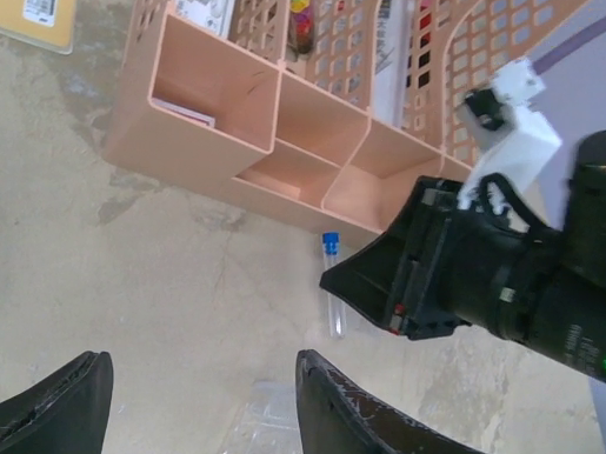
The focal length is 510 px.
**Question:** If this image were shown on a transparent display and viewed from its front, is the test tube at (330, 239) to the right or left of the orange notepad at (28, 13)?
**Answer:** right

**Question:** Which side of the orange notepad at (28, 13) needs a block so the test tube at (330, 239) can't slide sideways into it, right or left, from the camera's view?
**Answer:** right

